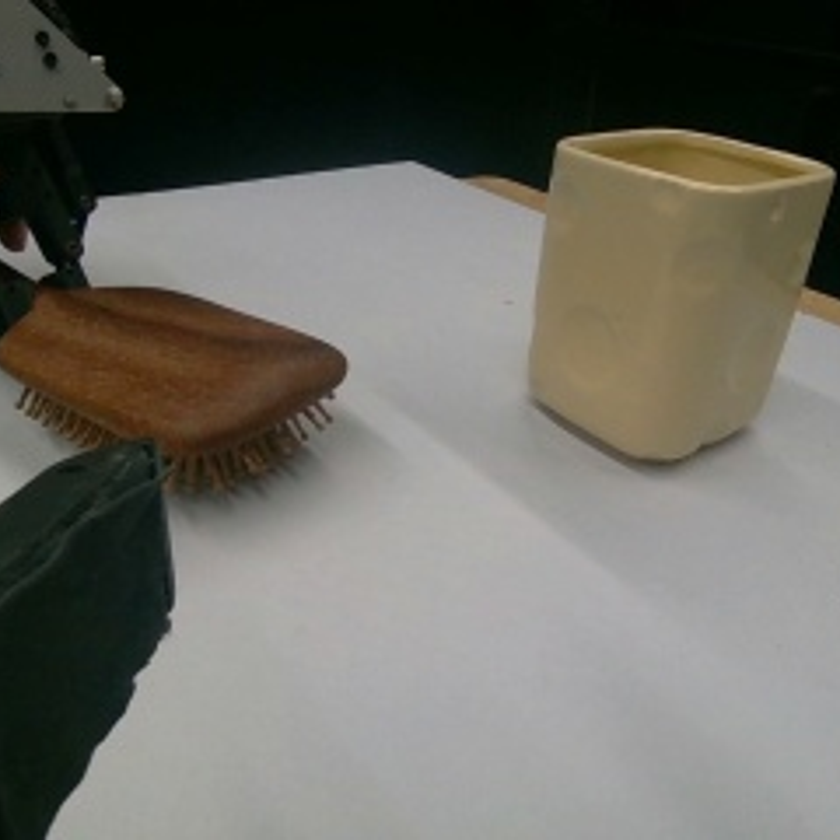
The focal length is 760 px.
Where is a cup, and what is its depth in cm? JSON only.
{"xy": [680, 208], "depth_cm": 24.2}
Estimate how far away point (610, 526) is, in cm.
26.7
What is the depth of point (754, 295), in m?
0.266
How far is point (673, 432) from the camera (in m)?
0.285
